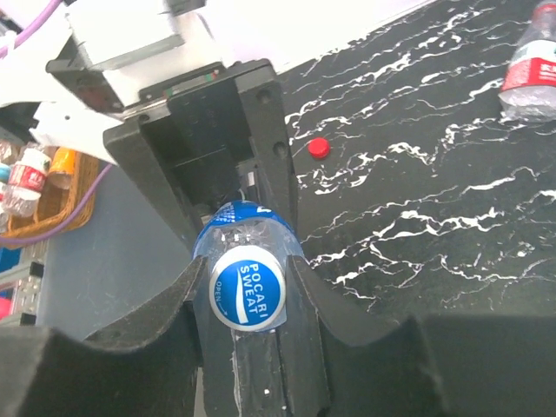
(1) In this picture, how far from the camera is the loose red cap at (318, 148)? A rough figure will do.
Solution: ~60 centimeters
(2) how far the red-label bottle at (542, 74) from the spot at (6, 294)
A rough figure will do.
Solution: ~102 centimeters
(3) The red-label bottle at (542, 74) is how far from the camera? A rough figure will do.
Solution: ~47 centimeters
